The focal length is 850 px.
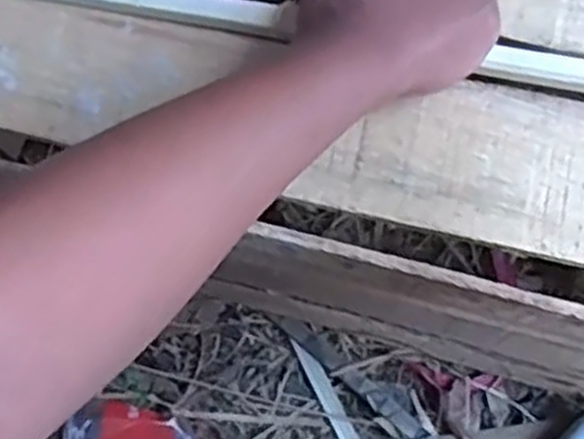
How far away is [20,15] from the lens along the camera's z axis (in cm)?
48.6

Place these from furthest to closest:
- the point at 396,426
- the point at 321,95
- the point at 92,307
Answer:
the point at 396,426 → the point at 321,95 → the point at 92,307

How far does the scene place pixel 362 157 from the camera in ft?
1.523

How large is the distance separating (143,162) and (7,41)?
20.7 centimetres

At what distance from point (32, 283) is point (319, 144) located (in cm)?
15.6

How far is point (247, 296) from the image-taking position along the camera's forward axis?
79.1 cm

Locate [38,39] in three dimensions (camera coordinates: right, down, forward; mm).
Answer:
(-144, -102, 482)

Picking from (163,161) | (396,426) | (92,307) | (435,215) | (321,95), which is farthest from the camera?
(396,426)

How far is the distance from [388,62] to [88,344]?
7.98 inches

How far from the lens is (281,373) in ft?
2.611

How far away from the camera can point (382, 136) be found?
46.9cm

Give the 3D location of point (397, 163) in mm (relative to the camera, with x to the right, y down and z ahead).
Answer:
(58, -31, 465)

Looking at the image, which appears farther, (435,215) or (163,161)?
(435,215)

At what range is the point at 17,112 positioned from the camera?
46.9cm

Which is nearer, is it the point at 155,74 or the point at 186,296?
the point at 186,296

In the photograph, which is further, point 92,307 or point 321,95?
point 321,95

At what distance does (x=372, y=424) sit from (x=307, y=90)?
461mm

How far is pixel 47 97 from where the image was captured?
1.545ft

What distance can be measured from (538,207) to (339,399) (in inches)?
15.02

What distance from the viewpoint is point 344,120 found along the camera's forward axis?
40.2 cm

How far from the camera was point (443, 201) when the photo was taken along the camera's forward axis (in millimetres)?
459

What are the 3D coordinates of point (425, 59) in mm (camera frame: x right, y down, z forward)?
(68, -82, 433)
